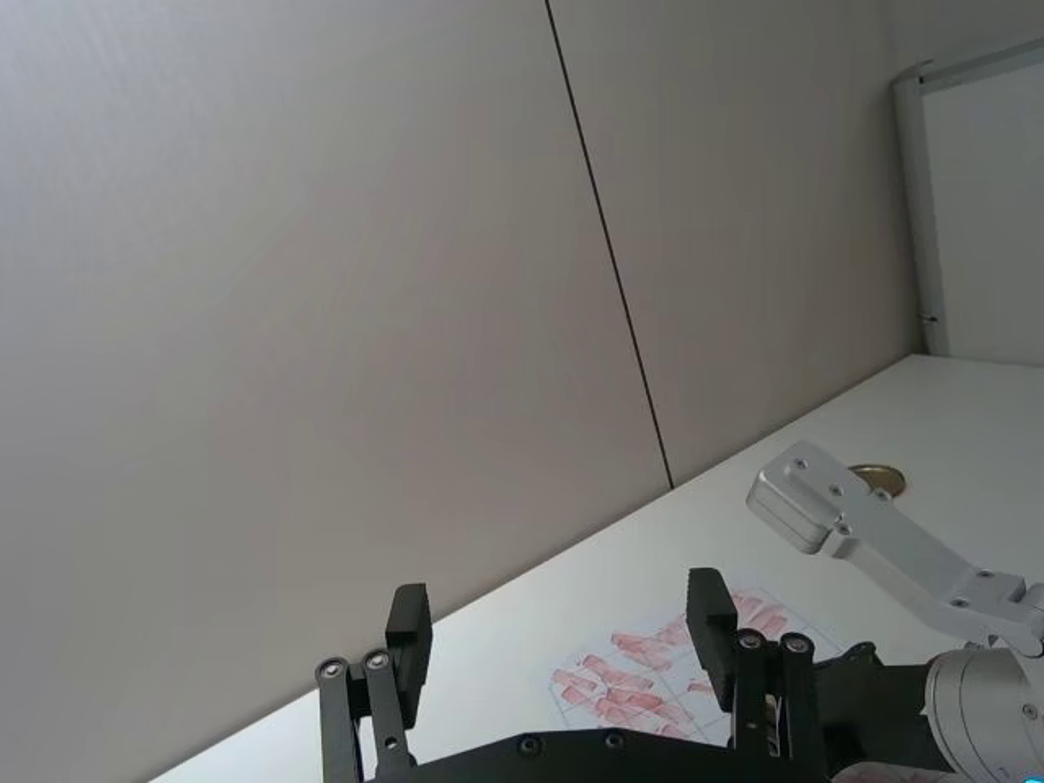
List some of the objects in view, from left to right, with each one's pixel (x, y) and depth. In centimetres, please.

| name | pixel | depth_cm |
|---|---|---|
| white paper with red marks | [645, 676] | 47.1 |
| brass round dish | [888, 478] | 61.5 |
| white framed board | [971, 128] | 72.4 |

